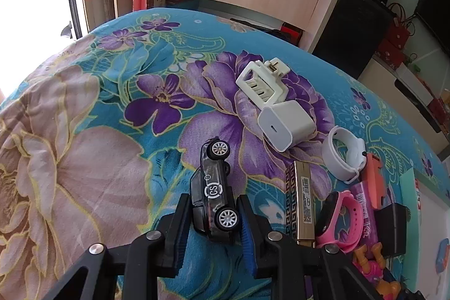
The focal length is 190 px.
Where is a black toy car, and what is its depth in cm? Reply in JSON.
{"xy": [216, 217], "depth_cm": 9.9}
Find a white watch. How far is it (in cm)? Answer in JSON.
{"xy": [346, 170], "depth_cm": 14.8}
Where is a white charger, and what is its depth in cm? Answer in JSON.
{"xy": [285, 124], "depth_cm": 15.5}
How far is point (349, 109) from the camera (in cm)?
22.4
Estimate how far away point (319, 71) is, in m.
0.262
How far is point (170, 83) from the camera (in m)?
0.186
